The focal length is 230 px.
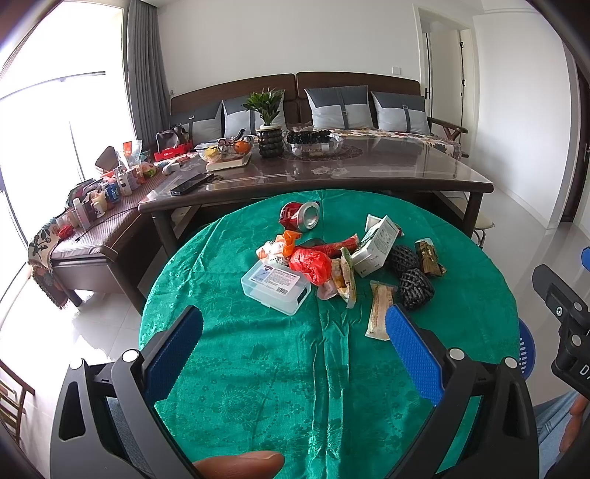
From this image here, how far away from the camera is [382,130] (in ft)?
5.80

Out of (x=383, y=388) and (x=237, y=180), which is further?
(x=237, y=180)

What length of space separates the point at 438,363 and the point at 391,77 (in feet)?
8.34

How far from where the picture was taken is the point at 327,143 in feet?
2.53

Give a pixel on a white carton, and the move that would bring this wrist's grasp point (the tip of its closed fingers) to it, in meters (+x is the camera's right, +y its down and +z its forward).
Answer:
(375, 244), offset (0.126, -0.038, 0.207)

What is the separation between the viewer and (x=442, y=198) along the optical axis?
3.021 ft

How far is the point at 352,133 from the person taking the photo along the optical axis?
1.57m

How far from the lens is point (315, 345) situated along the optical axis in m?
0.26

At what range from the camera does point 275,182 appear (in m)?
0.63

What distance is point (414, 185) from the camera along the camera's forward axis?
2.032 ft

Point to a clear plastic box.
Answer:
(276,280)

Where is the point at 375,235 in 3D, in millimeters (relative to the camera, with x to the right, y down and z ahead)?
(128, -17, 346)

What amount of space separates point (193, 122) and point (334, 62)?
1.48 m

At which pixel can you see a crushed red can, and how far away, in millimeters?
[301,216], 440 millimeters

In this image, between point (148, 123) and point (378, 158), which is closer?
point (378, 158)

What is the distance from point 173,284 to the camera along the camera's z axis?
366 mm

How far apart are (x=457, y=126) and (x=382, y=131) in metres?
0.72

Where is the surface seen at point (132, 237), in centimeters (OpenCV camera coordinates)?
(-64.4, -3.7, 72.8)

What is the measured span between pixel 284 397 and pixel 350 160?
0.77 meters

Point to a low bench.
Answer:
(92,228)

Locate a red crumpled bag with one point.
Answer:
(311, 265)

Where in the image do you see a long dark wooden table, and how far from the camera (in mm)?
(332,177), 638 mm

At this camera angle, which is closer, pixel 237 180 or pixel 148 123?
pixel 237 180
